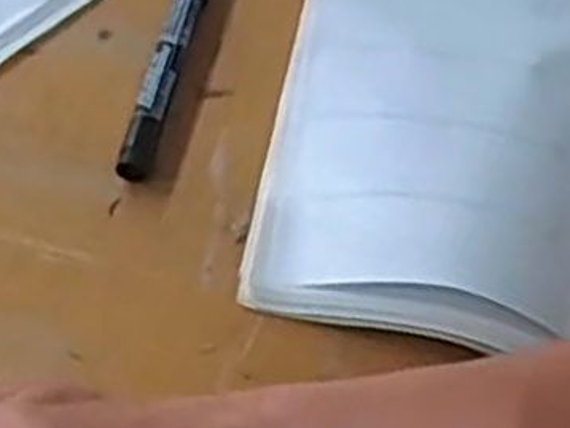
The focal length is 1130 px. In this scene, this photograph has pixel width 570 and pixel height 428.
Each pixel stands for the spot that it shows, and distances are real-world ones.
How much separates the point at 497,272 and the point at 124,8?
0.707 feet

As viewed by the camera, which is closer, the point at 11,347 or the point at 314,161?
the point at 11,347

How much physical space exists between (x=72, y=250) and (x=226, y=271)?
6.1cm

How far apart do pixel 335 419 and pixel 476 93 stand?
0.20 m

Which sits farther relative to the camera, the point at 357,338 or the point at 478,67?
the point at 478,67

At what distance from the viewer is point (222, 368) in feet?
1.36

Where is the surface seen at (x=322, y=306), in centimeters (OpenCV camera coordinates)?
(1.4, 3.4, 42.3)

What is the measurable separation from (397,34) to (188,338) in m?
0.17

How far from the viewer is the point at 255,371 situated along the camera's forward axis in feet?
1.36

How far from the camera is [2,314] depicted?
16.40 inches

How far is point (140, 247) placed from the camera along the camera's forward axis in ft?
1.44

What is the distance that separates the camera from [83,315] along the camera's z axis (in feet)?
1.38

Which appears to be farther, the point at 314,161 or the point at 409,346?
the point at 314,161

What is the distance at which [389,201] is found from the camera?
44.3cm

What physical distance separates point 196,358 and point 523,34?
0.687ft

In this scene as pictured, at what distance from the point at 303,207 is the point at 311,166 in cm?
2.2

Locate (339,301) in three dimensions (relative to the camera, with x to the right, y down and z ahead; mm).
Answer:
(20, 32, 421)

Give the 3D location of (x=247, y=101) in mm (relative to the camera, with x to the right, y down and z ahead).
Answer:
(-16, -49, 489)

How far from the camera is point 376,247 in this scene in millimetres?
430

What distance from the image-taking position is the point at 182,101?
484 millimetres

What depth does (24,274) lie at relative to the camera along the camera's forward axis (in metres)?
0.43
